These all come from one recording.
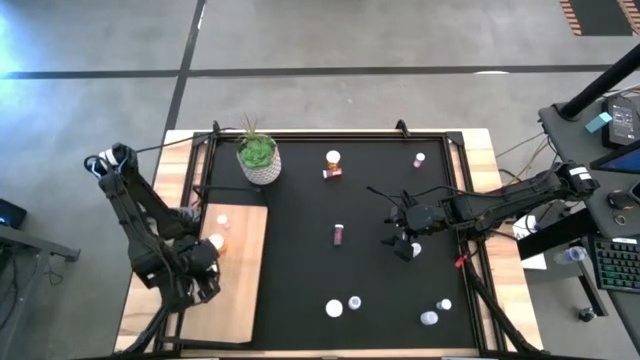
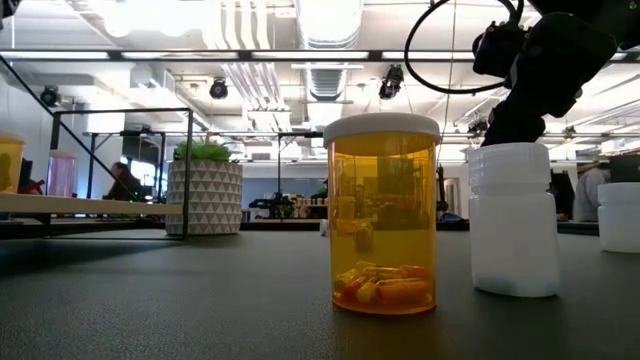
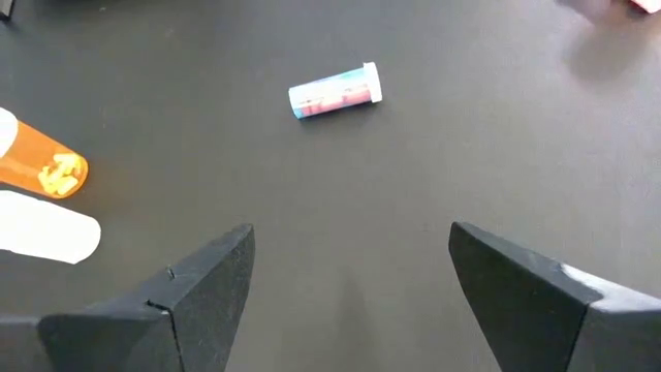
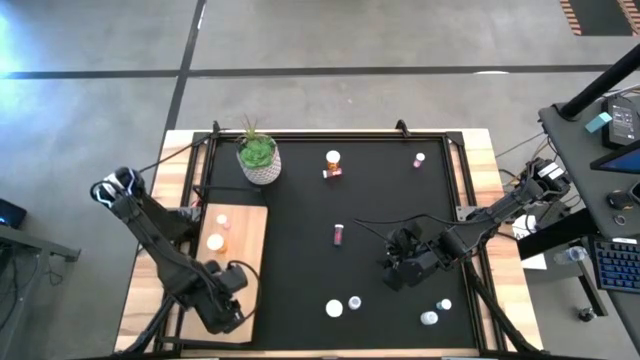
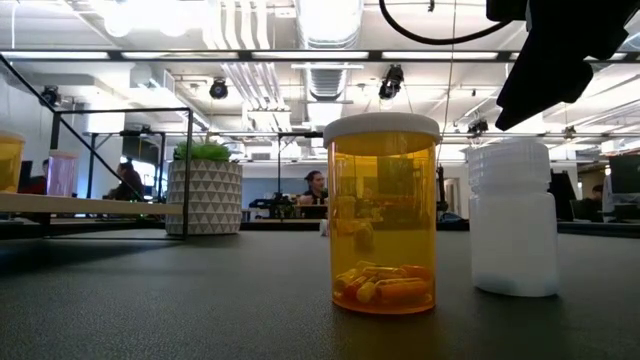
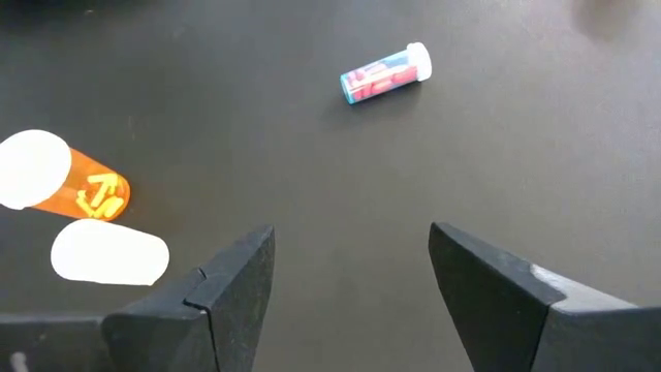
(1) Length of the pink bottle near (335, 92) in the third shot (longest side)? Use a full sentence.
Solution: A ruler laid along the pink bottle near (335, 92) in the third shot would read about 2.5 inches.
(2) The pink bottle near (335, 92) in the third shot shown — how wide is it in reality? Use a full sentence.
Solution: Measured across, the pink bottle near (335, 92) in the third shot shown comes to 0.9 inches.
